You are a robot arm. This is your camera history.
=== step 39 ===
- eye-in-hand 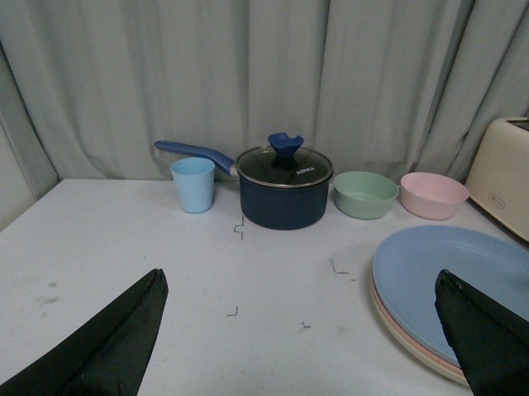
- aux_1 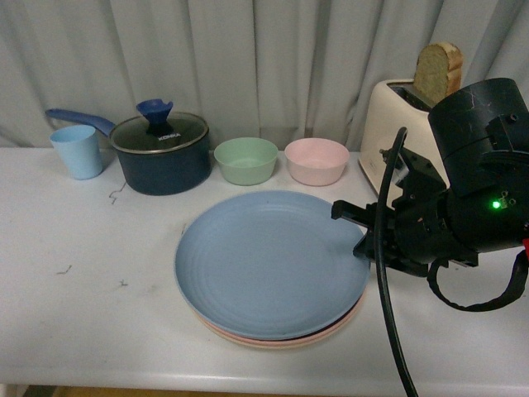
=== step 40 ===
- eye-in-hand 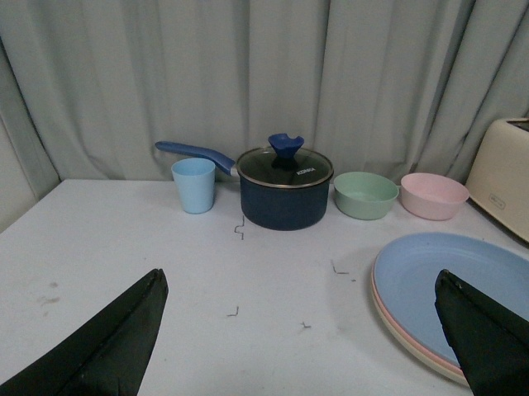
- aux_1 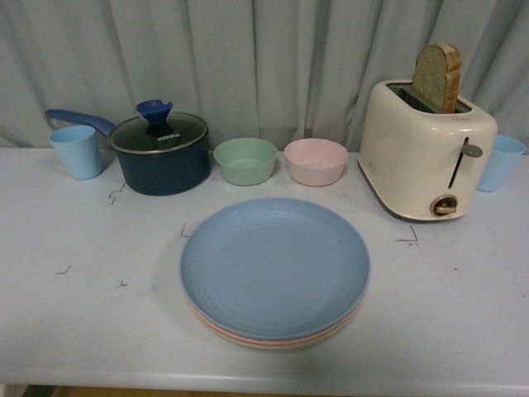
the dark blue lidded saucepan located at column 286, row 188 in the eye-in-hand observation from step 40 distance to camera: 50 centimeters
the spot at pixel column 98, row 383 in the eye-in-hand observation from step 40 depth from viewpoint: 7 centimeters
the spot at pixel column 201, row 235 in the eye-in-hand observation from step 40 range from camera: 55 centimeters
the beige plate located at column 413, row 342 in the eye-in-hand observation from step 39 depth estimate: 34 centimeters
